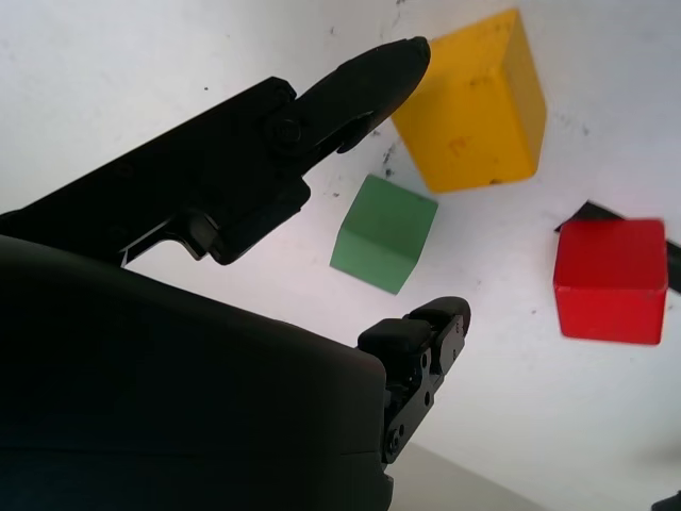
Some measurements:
Find the distance between the spot at column 586, row 94 and the camera. -> approx. 7.1 inches
Find the distance between the spot at column 490, row 378 and the camera. -> approx. 16.7 inches
Find the distance between the spot at column 249, row 44 and the camera. -> approx. 8.9 inches
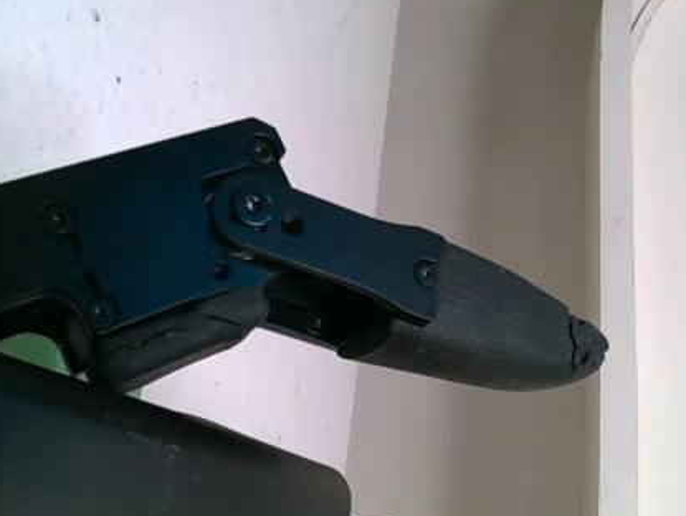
Find the distance between the spot at column 404, row 333 and the camera. -> approx. 3.7 inches
Find the distance between the spot at column 427, row 417 and the camera. -> approx. 28.4 inches
Find the distance between the spot at column 232, row 286 and the camera. -> approx. 3.3 inches
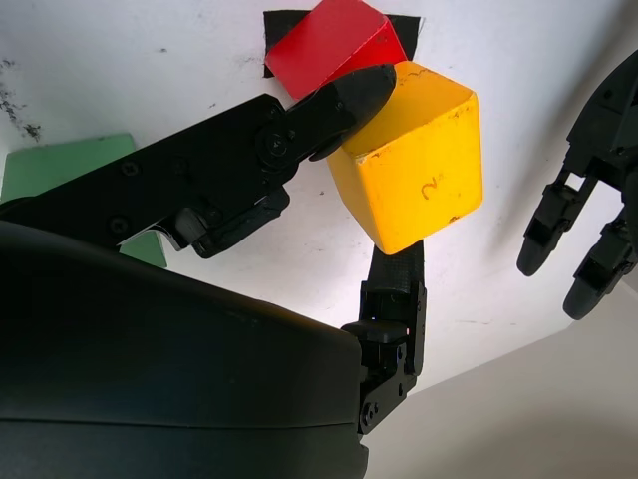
Find the distance between the spot at column 150, row 130 and the camera. -> approx. 7.3 inches
Find the distance between the spot at column 380, row 28 and the camera. -> approx. 5.8 inches
Find the distance between the spot at column 278, row 256 and the camera. -> approx. 11.4 inches
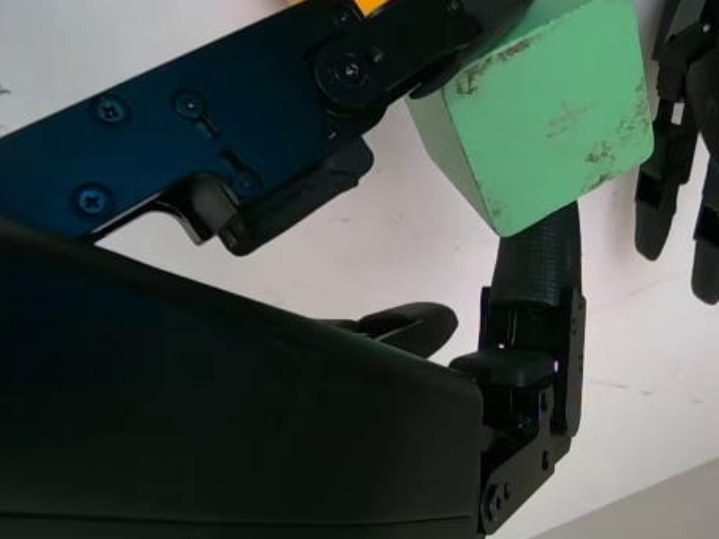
Find the distance between the spot at column 677, row 315 and the camera. -> approx. 21.7 inches
Find the distance between the spot at column 593, row 448 and the camera. -> approx. 25.1 inches
Find the distance between the spot at column 109, row 0 and the camera. -> approx. 10.1 inches
